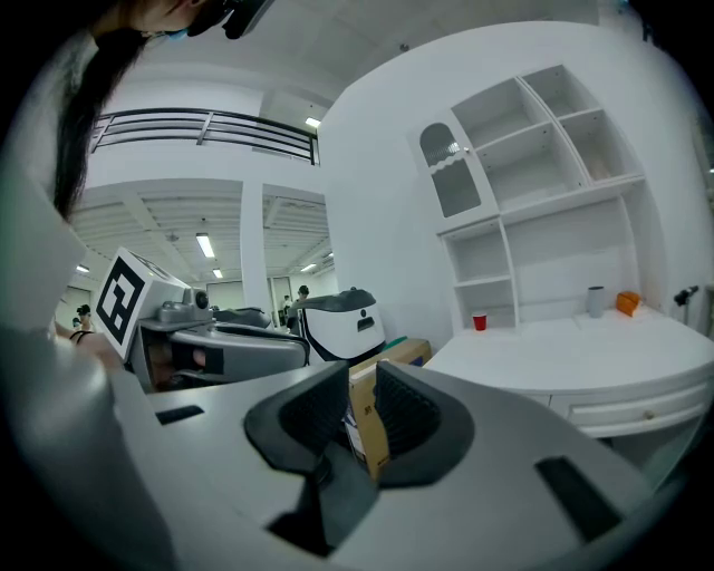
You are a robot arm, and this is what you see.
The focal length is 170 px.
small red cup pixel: (x=479, y=321)
